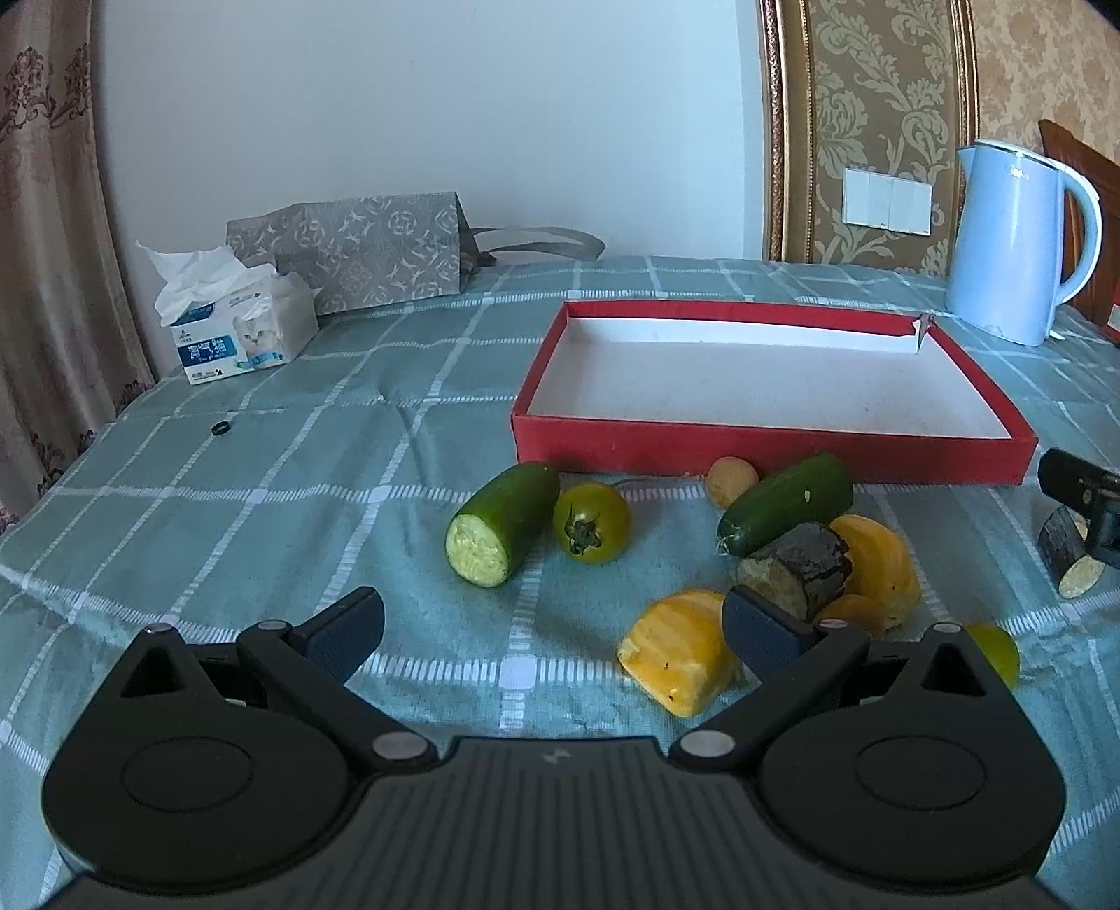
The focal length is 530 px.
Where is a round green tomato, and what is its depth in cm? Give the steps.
Location: (593, 513)
Edges: (577, 485), (607, 560)
Apparent size = √((607 − 577)² + (560 − 485)²) = 81 px
Physical size ≈ 3.4 cm
Distance from the camera = focal length × physical size ÷ apparent size = 530 × 3.4 ÷ 81 = 22.2 cm
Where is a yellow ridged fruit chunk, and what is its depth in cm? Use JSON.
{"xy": [674, 652], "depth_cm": 16.0}
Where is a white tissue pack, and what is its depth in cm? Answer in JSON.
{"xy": [231, 317], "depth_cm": 41.5}
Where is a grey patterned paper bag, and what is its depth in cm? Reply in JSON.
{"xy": [375, 250], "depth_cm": 52.5}
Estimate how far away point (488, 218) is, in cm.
78.4
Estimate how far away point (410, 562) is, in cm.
23.3
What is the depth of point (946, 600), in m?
0.182
